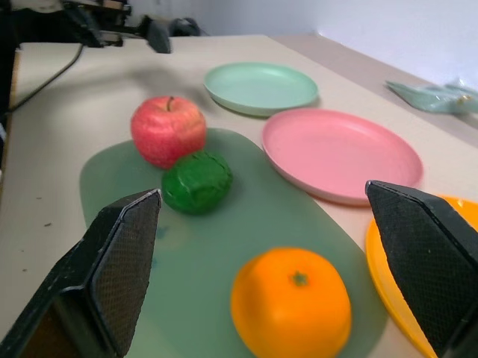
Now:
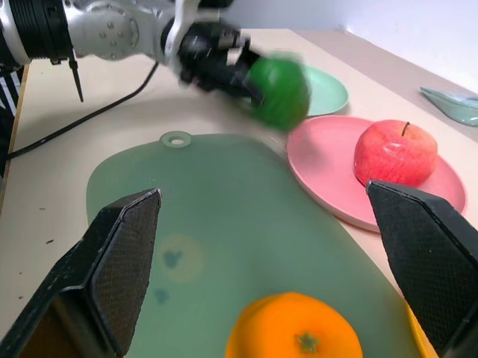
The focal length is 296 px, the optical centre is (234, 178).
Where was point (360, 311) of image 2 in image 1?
hidden
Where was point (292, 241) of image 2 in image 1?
[269, 215]
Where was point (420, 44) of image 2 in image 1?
[384, 42]
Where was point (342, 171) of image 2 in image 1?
[313, 155]
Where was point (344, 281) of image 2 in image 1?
[316, 245]
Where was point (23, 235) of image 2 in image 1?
[22, 222]
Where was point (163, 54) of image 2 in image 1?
moved
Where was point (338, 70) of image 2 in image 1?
[310, 69]
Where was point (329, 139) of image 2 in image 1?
[302, 129]
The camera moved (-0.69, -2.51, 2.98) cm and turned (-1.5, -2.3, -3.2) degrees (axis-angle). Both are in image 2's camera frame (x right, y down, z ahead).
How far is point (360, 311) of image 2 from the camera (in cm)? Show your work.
Same point in image 1: hidden, so can't triangulate
Depth by eye ≈ 22.0 cm
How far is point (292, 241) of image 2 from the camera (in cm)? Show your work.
Same point in image 1: (269, 215)
Lens distortion: small
Corrected for the turn = (269, 215) rotated by (1.5, 2.3, 3.2) degrees = (279, 210)
Shift in y = 210 − 241 = -31 px
Pixels from centre = 210 − 178 = 32 px
Depth = (focal length × move down − pixels from centre × move ahead) / shift = (296 × (-2.51) − 32 × 2.98) / (-31) = (-742.96 − 95.36) / (-31) = -838.32 / (-31) = 27.0 cm
